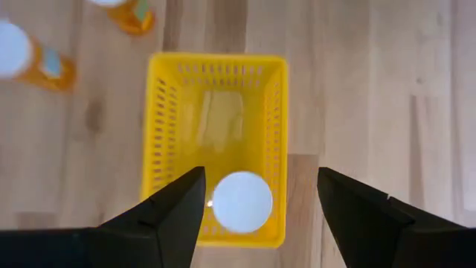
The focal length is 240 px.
Which direction, left or right from the camera's perspective, does the white cap seen at (242, 202) travel if someone pushes it directly away from the bottle seen at (33, 65)?
A) left B) right
=> B
In the camera image, which way does the gripper travel when it goes straight from the white cap seen at (242, 202) over to the bottle seen at (33, 65): left or right?
A) left B) right
=> A
